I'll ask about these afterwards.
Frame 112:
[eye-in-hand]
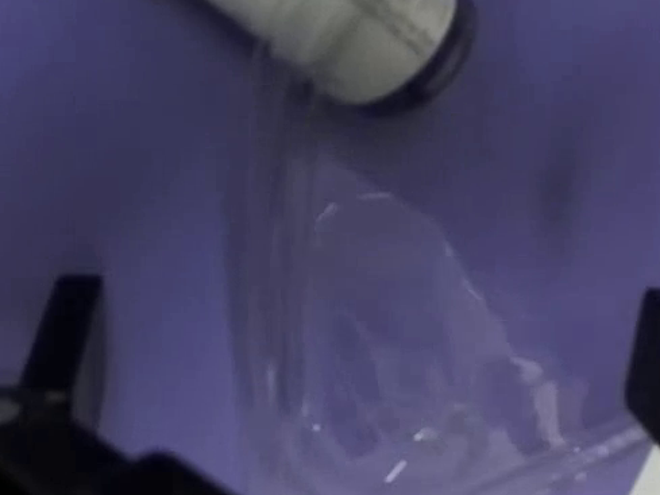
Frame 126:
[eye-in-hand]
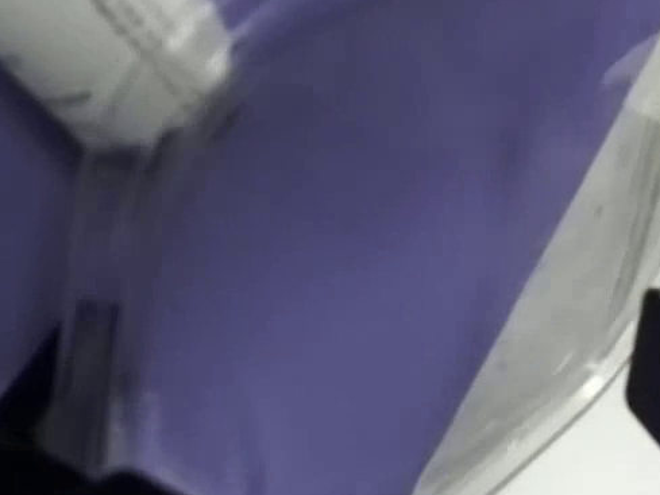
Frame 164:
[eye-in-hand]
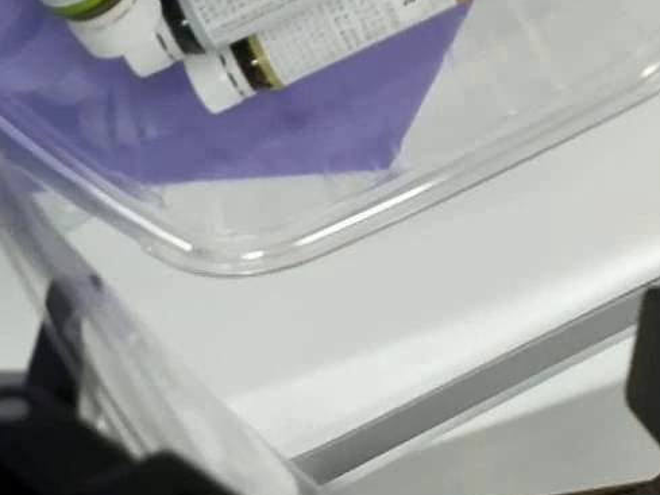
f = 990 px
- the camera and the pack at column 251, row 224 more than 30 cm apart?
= Yes
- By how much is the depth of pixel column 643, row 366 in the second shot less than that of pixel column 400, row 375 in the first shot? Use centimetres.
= 3.3
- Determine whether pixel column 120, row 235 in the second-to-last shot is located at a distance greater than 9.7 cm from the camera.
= Yes
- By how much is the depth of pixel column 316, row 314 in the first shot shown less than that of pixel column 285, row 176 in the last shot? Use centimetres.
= 16.8
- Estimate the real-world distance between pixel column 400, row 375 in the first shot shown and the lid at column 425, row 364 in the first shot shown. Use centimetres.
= 0.6
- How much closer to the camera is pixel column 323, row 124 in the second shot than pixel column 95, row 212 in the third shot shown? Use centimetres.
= 16.4
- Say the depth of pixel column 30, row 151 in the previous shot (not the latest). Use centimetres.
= 13.3
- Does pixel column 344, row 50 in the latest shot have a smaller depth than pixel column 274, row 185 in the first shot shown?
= No
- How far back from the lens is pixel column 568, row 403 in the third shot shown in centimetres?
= 61.7
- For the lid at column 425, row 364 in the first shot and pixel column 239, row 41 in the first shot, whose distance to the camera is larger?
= lid at column 425, row 364 in the first shot
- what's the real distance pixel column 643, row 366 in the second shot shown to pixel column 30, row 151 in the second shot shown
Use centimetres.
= 10.3
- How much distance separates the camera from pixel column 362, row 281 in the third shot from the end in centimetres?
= 18.7
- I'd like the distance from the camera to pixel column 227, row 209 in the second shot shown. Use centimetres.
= 16.4
